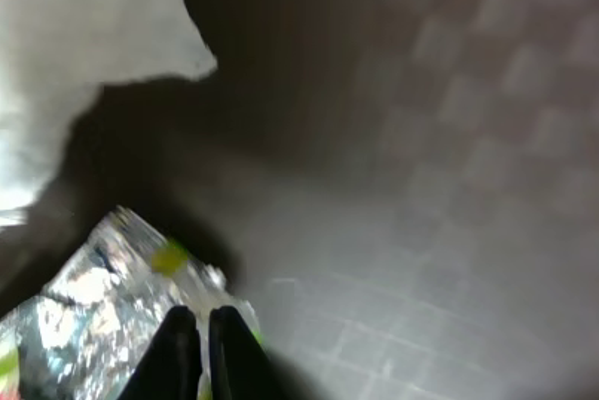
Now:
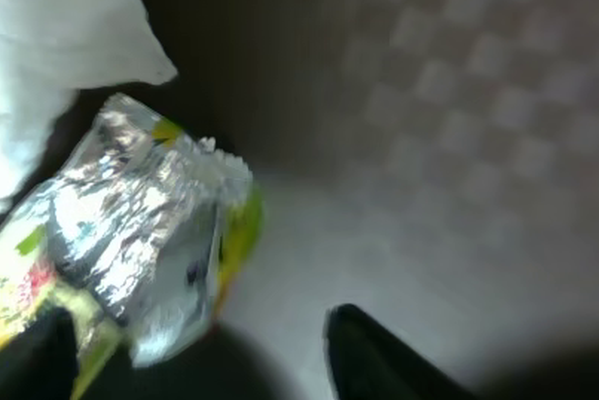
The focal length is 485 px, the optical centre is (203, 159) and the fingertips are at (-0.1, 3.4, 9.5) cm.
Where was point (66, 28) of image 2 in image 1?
[87, 15]
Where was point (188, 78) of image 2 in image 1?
[226, 67]
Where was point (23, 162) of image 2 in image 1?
[38, 169]
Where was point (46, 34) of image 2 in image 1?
[63, 22]
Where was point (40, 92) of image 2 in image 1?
[57, 90]
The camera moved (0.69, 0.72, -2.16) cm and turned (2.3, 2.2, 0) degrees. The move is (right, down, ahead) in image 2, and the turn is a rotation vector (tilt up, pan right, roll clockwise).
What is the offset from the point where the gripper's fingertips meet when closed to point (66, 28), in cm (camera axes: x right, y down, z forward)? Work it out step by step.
Same point in image 1: (87, 15)
Lens distortion: small
Corrected for the turn = (87, 15) rotated by (-2.3, -2.2, 0) degrees = (69, 35)
Shift in y = 35 - 28 = 7 px, too small to triangulate
Depth by eye: about 13.5 cm
Right of the camera = (x - centre x) * depth / focal length = (66 - 203) * 13.5 / 485 = -3.8 cm
Down from the camera = (y - centre y) * depth / focal length = (28 - 159) * 13.5 / 485 = -3.6 cm
Offset = (right, down, depth) - fingertips = (-3.8, -3.6, 13.5) - (-0.1, 3.4, 9.5) = (-3.7, -7.0, 4.0) cm
Would closing now pinch that exact spot? no
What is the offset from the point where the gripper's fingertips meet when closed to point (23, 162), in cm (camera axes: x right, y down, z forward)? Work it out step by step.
Same point in image 1: (38, 169)
Lens distortion: small
Corrected for the turn = (38, 169) rotated by (-2.3, -2.2, 0) degrees = (17, 189)
Shift in y = 189 - 162 = 27 px
Pixels from centre = 189 - 159 = 30 px
Depth = (focal length * move down - pixels from centre * move ahead) / shift = (485 * 0.72 - 30 * (-2.16)) / 27 = (349.2 - (-64.8)) / 27 = 414 / 27 = 15.3 cm
Right of the camera = (x - centre x) * depth / focal length = (23 - 203) * 15.3 / 485 = -5.7 cm
Down from the camera = (y - centre y) * depth / focal length = (162 - 159) * 15.3 / 485 = 0.1 cm
Offset = (right, down, depth) - fingertips = (-5.7, 0.1, 15.3) - (-0.1, 3.4, 9.5) = (-5.6, -3.3, 5.8) cm
Would closing now pinch that exact spot? no
